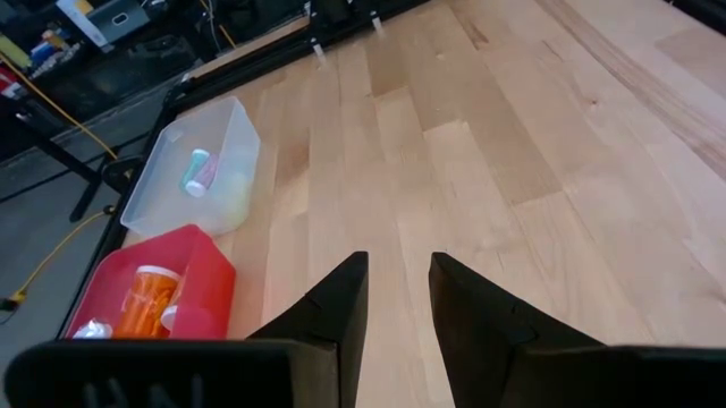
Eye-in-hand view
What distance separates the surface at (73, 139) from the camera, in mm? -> 3808
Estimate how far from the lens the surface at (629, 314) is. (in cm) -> 23.3
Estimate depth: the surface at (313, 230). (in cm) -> 38.8
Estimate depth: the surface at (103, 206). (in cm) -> 281.7
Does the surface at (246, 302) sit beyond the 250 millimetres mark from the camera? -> yes
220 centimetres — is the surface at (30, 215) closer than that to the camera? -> no
